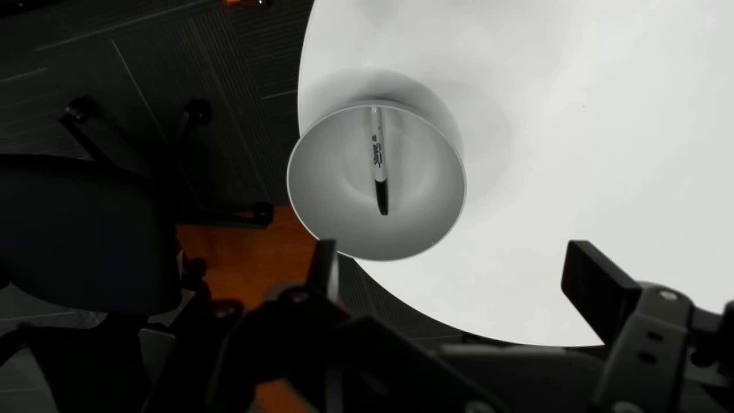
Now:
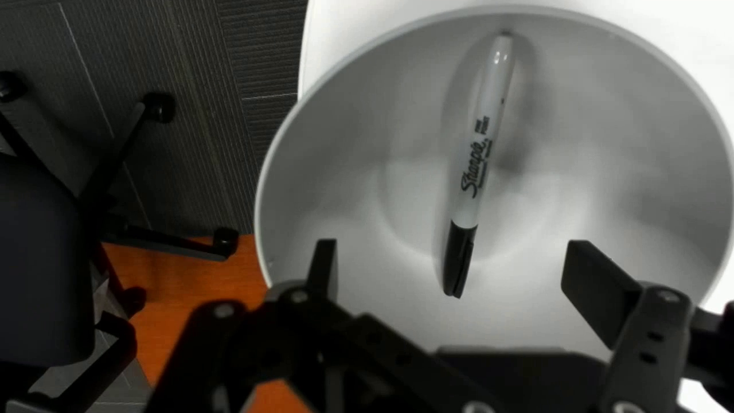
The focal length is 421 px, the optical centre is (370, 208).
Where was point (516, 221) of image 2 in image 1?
[409, 175]
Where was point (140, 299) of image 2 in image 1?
[202, 267]
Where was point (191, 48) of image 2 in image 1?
[217, 63]
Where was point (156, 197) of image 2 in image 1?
[204, 183]
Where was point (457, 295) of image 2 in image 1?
[386, 214]
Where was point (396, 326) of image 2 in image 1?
[356, 233]
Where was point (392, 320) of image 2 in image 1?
[354, 230]
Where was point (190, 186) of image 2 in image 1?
[230, 171]
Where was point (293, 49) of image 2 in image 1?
[297, 54]
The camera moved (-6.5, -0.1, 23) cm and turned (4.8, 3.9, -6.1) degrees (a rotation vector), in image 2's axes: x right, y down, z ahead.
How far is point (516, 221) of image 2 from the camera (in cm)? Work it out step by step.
Match in image 1: (409, 175)
Lens distortion: small
Without the rotation = (409, 175) rotated by (-4.8, -3.9, 6.1) degrees = (382, 213)
Disparity in x = 382 - 516 = -134 px
Pixels from centre = 382 - 370 = 12 px
Depth = (focal length * move right - pixels from centre * move ahead) / disparity = (421 * (-6.5) - 12 * 23) / (-134) = (-2736.5 - 276) / (-134) = -3012.5 / (-134) = 22.5 cm
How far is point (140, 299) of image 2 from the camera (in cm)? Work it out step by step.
Match in image 1: (202, 267)
Lens distortion: small
Without the rotation = (202, 267) rotated by (-4.8, -3.9, 6.1) degrees = (158, 285)
Disparity in x = 158 - 140 = 18 px
Pixels from centre = 158 - 370 = -212 px
Depth = (focal length * move right - pixels from centre * move ahead) / disparity = (421 * (-6.5) - (-212) * 23) / 18 = (-2736.5 - (-4876)) / 18 = 2139.5 / 18 = 118.9 cm
